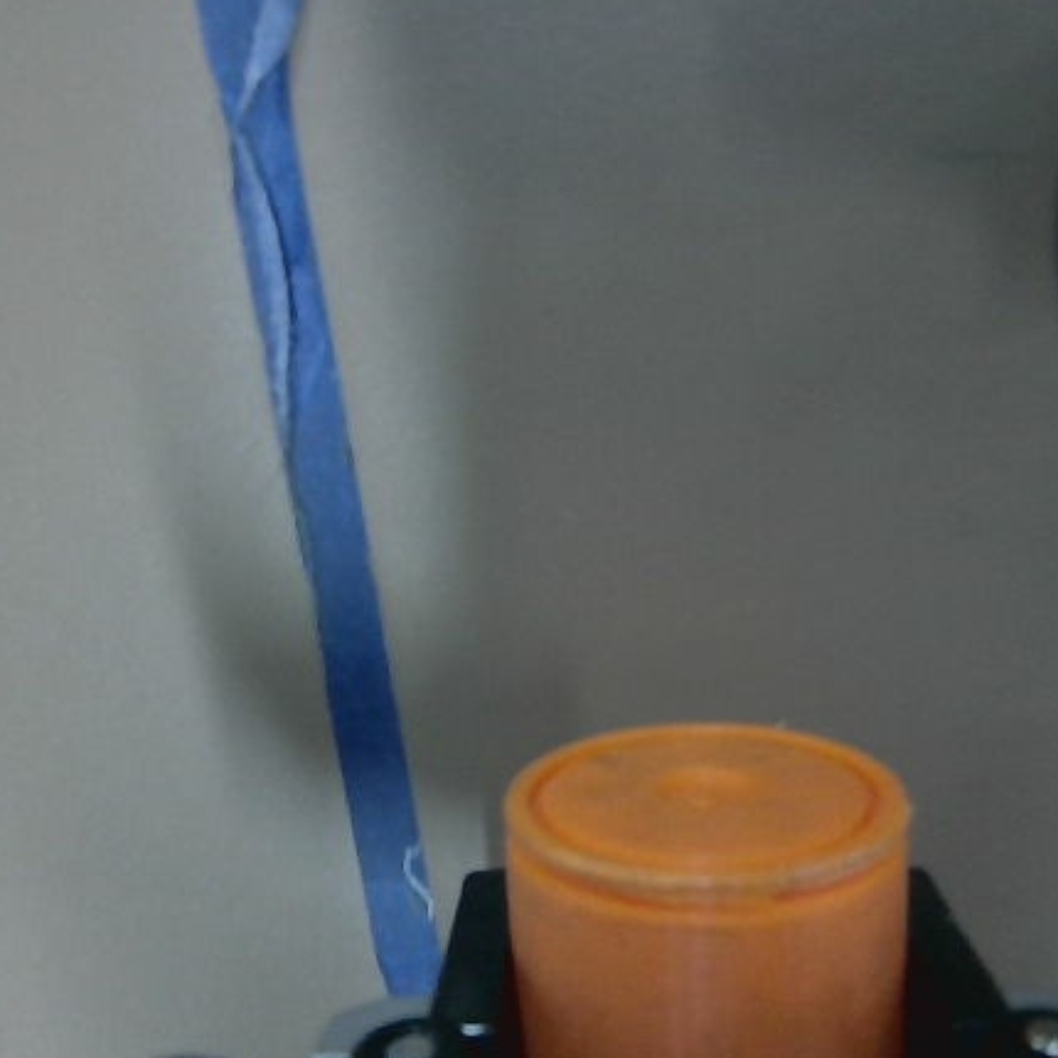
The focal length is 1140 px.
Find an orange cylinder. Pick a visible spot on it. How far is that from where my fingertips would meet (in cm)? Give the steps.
Where the fingertips would meet: at (692, 934), depth ≈ 16.0 cm
Orange cylinder: at (709, 889), depth ≈ 11.6 cm
Forward = object depth - fingertip depth = 11.6 - 16.0 = -4.4 cm
Right of the fingertips ≈ -0.2 cm
Down from the fingertips ≈ -2.1 cm
Straight-line distance = sqrt(forward^2 + right^2 + down^2) = sqrt((-4.4)^2 + (-0.2)^2 + (-2.1)^2) = 4.9 cm
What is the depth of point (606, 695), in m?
0.19
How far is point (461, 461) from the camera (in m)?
0.18
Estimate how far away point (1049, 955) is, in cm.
20.0
